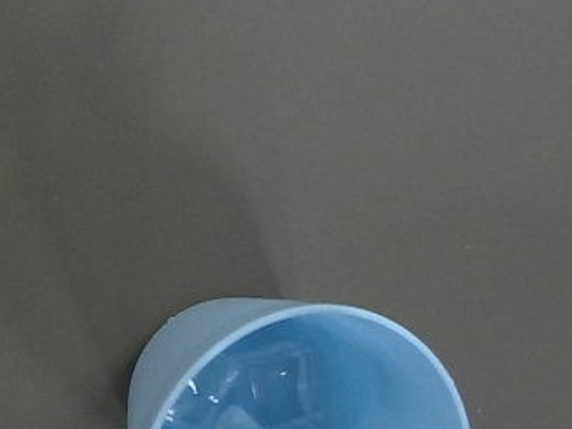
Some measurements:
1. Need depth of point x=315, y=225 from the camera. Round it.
Roughly 10 in.
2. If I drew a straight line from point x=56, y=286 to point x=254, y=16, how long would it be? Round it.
Roughly 4 in.
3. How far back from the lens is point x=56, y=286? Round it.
Roughly 9 in.
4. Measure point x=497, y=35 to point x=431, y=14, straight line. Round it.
Roughly 1 in.
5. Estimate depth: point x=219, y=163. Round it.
Roughly 10 in.
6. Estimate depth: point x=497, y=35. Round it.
Roughly 11 in.
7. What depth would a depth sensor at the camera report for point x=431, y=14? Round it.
Roughly 11 in.
